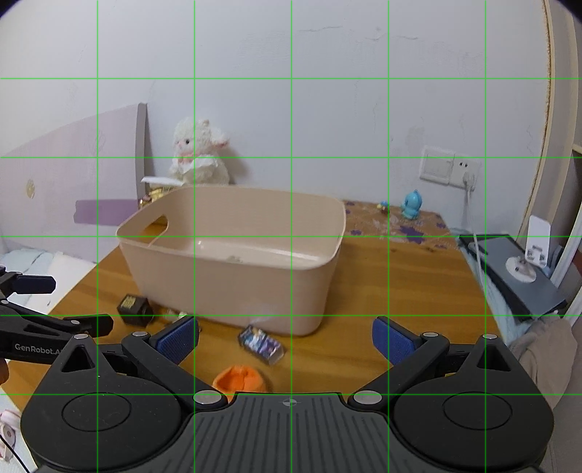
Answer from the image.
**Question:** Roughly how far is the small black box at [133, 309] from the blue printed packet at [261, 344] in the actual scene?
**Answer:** I'd say 18.1 cm.

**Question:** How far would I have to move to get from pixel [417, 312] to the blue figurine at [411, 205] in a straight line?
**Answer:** It's about 33.8 cm.

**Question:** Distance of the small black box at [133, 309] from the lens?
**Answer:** I'd say 31.7 cm.

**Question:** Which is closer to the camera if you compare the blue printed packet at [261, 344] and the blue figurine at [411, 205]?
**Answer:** The blue printed packet is closer.

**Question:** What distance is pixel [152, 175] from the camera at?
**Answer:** Close to 77.7 cm.

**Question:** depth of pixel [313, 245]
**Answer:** Depth: 46.1 cm.

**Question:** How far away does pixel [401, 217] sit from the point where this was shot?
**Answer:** That's 63.8 cm.

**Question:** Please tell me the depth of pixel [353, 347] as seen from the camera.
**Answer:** Close to 31.8 cm.

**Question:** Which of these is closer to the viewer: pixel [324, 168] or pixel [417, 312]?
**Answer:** Pixel [417, 312], I think.

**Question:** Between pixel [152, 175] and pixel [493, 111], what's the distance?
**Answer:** Somewhere around 102.9 cm.

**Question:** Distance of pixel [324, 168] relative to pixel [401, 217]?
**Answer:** Close to 23.3 cm.

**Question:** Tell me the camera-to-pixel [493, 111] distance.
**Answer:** Maybe 48.6 cm.

